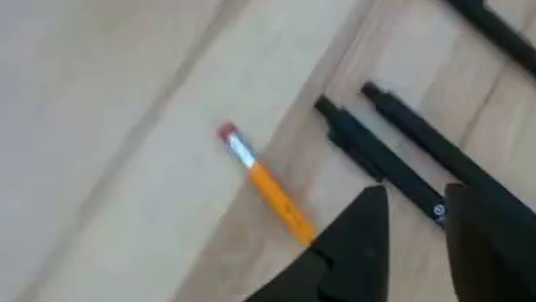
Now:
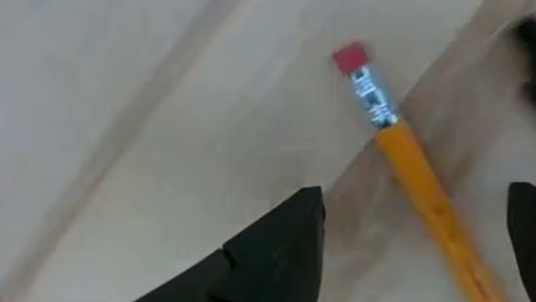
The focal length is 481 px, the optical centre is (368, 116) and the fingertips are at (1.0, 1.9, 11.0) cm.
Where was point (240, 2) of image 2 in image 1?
[162, 111]
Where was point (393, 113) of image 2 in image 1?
[256, 160]
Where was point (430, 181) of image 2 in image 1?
[284, 195]
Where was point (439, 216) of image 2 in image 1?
[292, 215]
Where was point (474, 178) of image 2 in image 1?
[312, 192]
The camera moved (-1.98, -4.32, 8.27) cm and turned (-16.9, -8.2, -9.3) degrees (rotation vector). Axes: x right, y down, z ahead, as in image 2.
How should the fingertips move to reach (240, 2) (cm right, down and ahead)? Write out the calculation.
Same point in image 1: (162, 111)
Lens distortion: small
Corrected for the turn = (162, 111) rotated by (16.9, 8.2, 9.3) degrees = (245, -60)
Disparity in y = -60 - 2 = -62 px
Pixels from centre = -60 - 116 = -176 px
Depth = (focal length * move down - pixels from centre * move ahead) / disparity = (481 * (-4.32) - (-176) * 8.27) / (-62) = (-2077.92 - (-1455.52)) / (-62) = -622.4 / (-62) = 10.0 cm
Right of the camera = (x - centre x) * depth / focal length = (240 - 368) * 10.0 / 481 = -2.7 cm
Down from the camera = (y - centre y) * depth / focal length = (2 - 116) * 10.0 / 481 = -2.4 cm
From the fingertips = (right, down, depth) - fingertips = (-2.7, -2.4, 10.0) - (1.0, 1.9, 11.0) = (-3.7, -4.3, -1.0) cm
Between the fingers? no
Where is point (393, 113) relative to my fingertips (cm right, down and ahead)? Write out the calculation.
Same point in image 1: (256, 160)
Lens distortion: small
Corrected for the turn = (256, 160) rotated by (16.9, 8.2, 9.3) degrees = (331, 4)
Disparity in y = 4 - 113 = -109 px
Pixels from centre = 4 - 116 = -112 px
Depth = (focal length * move down - pixels from centre * move ahead) / disparity = (481 * (-4.32) - (-112) * 8.27) / (-109) = (-2077.92 - (-926.24)) / (-109) = -1151.68 / (-109) = 10.6 cm
Right of the camera = (x - centre x) * depth / focal length = (393 - 368) * 10.6 / 481 = 0.6 cm
Down from the camera = (y - centre y) * depth / focal length = (113 - 116) * 10.6 / 481 = -0.1 cm
From the fingertips = (right, down, depth) - fingertips = (0.6, -0.1, 10.6) - (1.0, 1.9, 11.0) = (-0.4, -2.0, -0.4) cm
Between the fingers? no
